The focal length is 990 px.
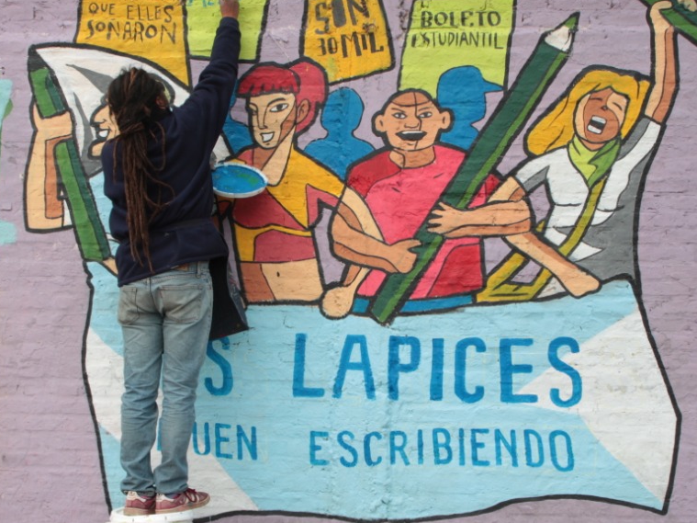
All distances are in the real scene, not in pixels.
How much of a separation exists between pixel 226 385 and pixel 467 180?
1.45 meters

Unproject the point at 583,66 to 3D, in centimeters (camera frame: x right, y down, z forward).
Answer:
(107, -88, 445)

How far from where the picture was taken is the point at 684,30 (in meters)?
4.41

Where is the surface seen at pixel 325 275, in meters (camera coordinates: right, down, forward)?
(-0.10, 0.06, 4.50)

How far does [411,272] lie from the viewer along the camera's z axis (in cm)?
447

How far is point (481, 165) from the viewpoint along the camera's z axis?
14.7 feet

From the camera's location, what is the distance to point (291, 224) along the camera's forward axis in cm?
454

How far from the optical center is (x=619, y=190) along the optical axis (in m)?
4.42

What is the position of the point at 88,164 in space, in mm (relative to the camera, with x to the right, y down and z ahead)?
(-1221, -454, 4648)

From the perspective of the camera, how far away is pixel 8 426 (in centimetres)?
462

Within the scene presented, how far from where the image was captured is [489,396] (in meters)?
4.42

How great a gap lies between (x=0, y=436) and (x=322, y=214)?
1.82m

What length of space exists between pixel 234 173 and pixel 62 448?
150cm

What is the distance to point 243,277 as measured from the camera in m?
4.54

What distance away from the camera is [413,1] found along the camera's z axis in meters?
4.49

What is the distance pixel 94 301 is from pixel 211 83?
1.17m

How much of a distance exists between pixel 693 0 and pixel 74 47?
286 centimetres

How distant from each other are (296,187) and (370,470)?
1325mm
